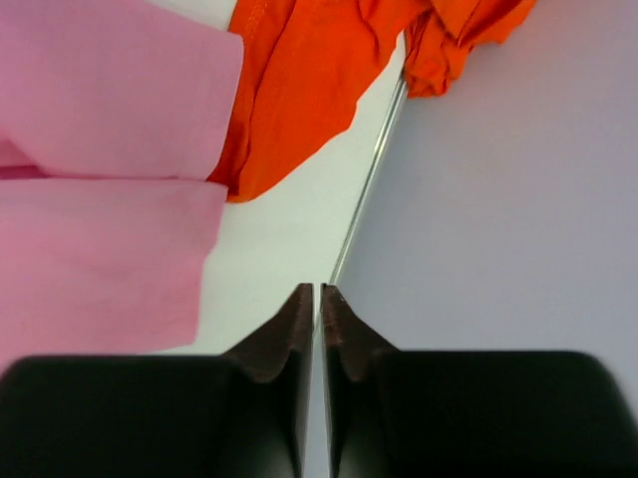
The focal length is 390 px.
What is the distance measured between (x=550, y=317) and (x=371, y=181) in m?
0.192

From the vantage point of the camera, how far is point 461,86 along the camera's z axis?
14.21 inches

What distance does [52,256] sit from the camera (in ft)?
0.692

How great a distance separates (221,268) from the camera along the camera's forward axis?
293 mm

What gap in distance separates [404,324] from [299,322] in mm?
320

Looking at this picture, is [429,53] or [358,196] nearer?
[429,53]

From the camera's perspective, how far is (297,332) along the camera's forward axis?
94mm

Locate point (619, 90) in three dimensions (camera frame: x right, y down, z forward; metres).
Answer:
(0.220, -0.106, 0.280)

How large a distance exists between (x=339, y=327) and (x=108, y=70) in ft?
0.579

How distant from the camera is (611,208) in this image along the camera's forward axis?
0.283 meters

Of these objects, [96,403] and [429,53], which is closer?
[96,403]

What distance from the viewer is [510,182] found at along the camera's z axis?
33.1 centimetres

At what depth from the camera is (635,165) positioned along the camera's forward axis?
0.274 meters

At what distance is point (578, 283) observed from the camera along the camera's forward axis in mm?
297

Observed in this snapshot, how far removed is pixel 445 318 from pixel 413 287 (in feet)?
0.141

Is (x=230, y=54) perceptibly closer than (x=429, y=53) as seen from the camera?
Yes

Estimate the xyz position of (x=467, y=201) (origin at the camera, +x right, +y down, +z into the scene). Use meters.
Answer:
(0.138, -0.033, 0.357)

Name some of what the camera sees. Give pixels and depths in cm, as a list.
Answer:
- orange t-shirt [309, 60]: 25.2 cm
